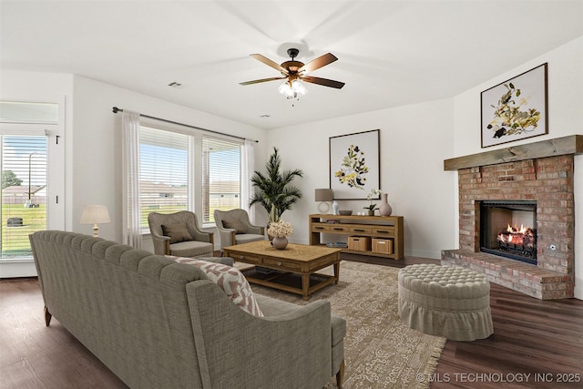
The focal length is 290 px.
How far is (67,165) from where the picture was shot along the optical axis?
13.7 feet

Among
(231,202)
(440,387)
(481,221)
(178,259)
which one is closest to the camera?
(178,259)

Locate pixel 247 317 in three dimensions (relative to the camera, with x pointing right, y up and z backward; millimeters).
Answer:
(-173, -482, -1145)

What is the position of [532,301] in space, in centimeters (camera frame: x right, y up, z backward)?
(257, -115, -312)

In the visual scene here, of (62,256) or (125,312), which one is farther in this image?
(62,256)

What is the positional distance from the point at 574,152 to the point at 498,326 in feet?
6.87

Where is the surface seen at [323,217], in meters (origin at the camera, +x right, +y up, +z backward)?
(0.69, -0.48, -6.19)

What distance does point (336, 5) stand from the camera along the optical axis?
2627 millimetres

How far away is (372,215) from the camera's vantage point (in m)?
5.64

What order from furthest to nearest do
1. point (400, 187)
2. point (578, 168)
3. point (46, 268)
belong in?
point (400, 187) → point (578, 168) → point (46, 268)

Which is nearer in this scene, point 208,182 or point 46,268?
point 46,268

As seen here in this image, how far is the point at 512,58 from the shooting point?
3686 millimetres

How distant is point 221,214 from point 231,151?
1852 millimetres

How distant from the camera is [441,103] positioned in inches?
206

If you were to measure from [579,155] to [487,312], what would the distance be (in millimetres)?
2272

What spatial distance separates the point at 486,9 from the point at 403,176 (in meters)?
3.30

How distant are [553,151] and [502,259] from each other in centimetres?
159

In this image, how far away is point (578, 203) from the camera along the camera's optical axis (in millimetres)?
3252

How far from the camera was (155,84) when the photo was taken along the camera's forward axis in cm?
452

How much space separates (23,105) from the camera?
165 inches

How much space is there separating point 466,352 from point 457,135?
394 centimetres

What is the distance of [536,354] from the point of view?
209 centimetres
